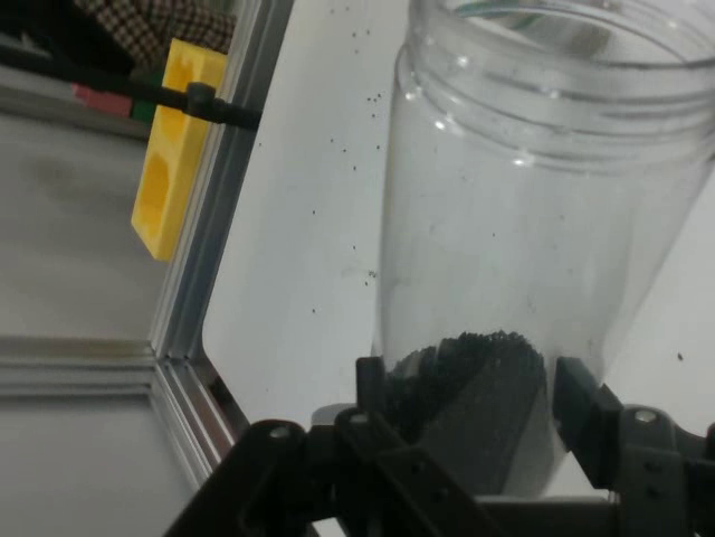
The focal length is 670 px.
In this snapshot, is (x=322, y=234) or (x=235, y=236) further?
(x=235, y=236)

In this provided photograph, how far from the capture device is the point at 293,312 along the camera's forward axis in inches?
24.49

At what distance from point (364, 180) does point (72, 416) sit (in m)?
0.59

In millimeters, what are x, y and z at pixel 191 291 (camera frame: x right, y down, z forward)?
(-240, 33, 980)

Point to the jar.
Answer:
(536, 212)

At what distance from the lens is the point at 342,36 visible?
1.970 feet

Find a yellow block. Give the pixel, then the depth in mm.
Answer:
(173, 144), 991 mm

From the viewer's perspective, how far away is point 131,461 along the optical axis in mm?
871

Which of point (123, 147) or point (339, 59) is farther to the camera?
point (123, 147)

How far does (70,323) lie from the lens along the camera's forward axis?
1.15m

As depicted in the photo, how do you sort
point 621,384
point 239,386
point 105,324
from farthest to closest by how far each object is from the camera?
point 105,324
point 239,386
point 621,384

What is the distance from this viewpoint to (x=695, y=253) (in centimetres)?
32.1

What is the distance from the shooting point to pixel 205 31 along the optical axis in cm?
145.3

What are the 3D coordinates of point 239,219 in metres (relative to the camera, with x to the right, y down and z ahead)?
(-0.128, -0.053, 0.735)

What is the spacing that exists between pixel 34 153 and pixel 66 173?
15.0 cm

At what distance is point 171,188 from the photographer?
0.97 m

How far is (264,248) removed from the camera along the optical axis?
2.233ft

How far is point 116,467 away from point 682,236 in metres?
0.74

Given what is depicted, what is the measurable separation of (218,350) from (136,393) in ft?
1.07
